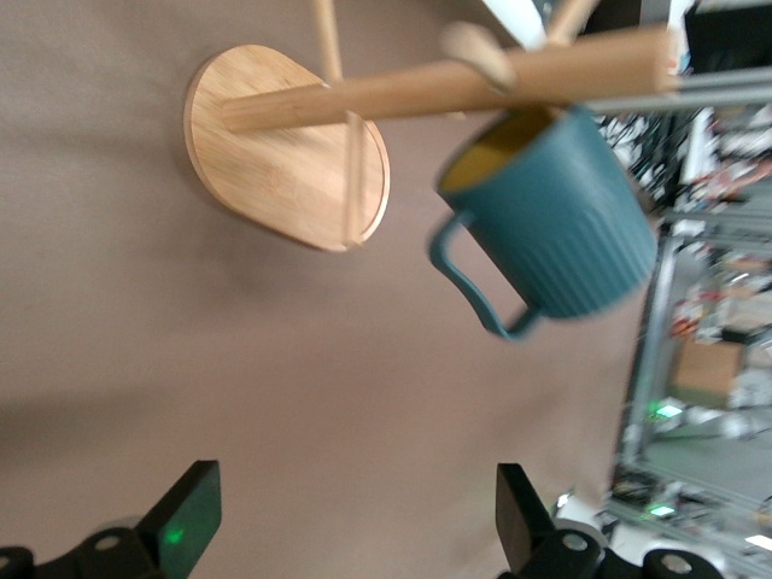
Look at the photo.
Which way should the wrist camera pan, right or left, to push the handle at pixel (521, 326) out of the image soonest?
left

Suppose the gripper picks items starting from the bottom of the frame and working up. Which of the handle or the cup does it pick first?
the handle

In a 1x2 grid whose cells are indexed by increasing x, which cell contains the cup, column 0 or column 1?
column 1

